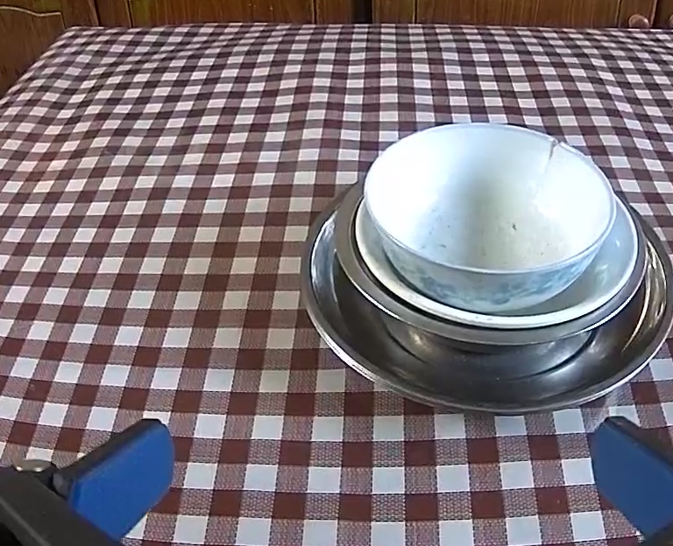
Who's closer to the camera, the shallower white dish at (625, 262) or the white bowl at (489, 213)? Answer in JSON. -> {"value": "shallower white dish"}
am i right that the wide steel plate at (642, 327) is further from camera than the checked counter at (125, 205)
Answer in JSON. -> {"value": false}
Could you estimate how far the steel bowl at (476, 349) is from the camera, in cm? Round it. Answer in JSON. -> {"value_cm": 30}
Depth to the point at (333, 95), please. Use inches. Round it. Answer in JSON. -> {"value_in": 22}
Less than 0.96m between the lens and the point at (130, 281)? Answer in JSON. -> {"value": true}
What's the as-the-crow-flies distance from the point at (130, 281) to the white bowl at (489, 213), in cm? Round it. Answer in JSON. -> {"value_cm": 23}
